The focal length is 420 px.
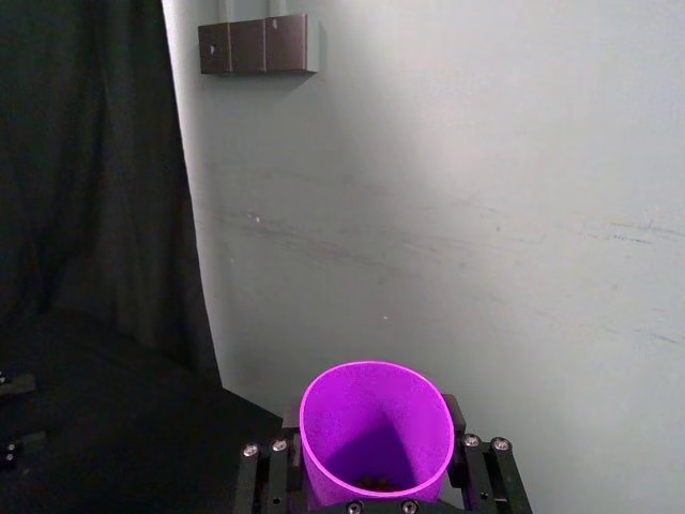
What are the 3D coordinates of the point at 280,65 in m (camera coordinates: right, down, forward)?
(-0.108, -0.340, 0.744)

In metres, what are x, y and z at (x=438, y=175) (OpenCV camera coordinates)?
(0.155, -0.133, 0.676)

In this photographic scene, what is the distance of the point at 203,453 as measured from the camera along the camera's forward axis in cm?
52.1

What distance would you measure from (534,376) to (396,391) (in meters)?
0.609

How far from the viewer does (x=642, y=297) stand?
56.7 centimetres

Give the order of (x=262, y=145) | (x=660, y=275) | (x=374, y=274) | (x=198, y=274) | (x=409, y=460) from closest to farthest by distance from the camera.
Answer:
(x=409, y=460), (x=660, y=275), (x=374, y=274), (x=262, y=145), (x=198, y=274)

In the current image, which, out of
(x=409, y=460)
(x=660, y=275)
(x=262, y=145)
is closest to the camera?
(x=409, y=460)

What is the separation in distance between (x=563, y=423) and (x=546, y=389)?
62mm

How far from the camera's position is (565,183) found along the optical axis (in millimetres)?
582

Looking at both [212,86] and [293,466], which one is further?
[212,86]

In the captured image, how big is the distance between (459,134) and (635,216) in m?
0.263

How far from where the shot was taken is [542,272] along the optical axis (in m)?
0.628

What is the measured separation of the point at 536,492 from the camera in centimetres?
73.1

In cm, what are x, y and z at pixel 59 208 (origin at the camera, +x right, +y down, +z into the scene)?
(-54.7, -9.6, 80.9)

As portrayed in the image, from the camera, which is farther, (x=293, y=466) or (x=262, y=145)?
(x=262, y=145)

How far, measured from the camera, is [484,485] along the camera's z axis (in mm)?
123

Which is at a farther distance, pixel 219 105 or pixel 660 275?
pixel 219 105

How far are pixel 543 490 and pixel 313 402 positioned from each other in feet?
2.504

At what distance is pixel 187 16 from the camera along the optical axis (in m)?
0.838

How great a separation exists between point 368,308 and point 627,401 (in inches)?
17.10

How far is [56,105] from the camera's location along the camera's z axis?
76.2 cm

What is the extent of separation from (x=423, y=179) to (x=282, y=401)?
653 mm

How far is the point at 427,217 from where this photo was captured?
2.307ft
